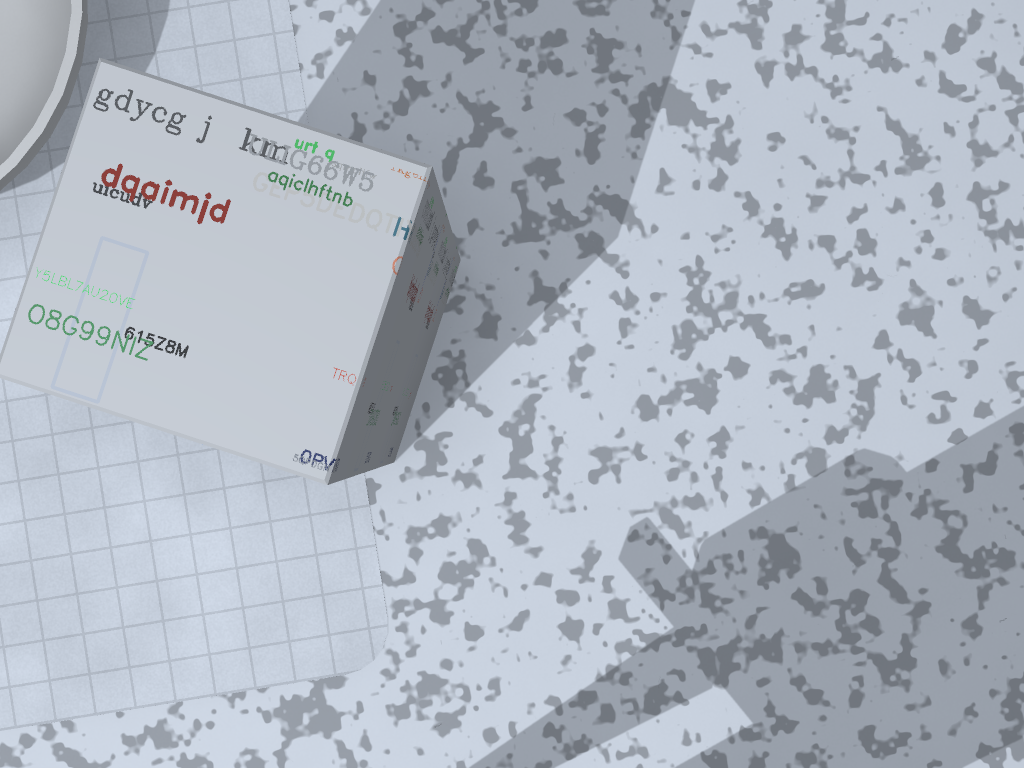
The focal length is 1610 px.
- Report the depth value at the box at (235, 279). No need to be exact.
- 32 cm
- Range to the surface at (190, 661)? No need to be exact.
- 50 cm
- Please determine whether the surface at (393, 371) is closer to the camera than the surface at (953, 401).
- yes
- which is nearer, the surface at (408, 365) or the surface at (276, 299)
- the surface at (276, 299)
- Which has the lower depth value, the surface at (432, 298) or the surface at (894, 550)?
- the surface at (432, 298)
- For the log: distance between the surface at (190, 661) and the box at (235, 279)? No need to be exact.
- 22 cm
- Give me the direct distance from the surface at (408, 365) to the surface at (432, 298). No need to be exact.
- 2 cm
